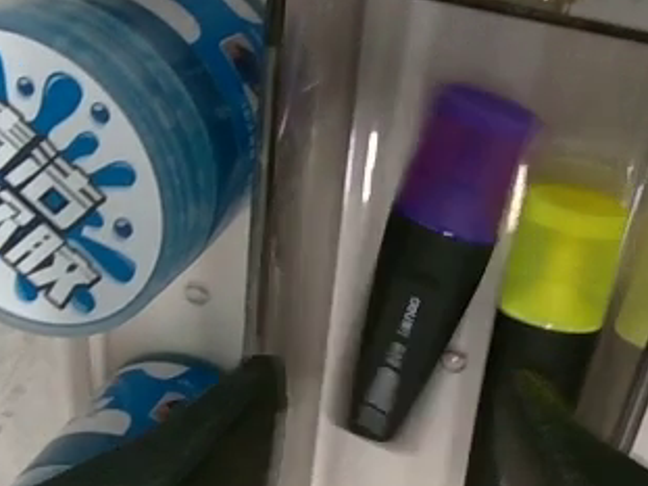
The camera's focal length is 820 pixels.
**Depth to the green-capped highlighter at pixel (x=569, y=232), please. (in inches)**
Its depth is about 7.6 in.

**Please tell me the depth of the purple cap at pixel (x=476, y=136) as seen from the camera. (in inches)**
About 7.4 in.

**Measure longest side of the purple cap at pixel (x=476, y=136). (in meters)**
Around 0.035 m long.

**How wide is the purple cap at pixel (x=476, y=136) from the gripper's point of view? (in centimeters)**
About 2.4 cm across.

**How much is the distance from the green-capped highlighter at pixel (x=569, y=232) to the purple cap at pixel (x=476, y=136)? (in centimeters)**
The distance is about 3.1 cm.

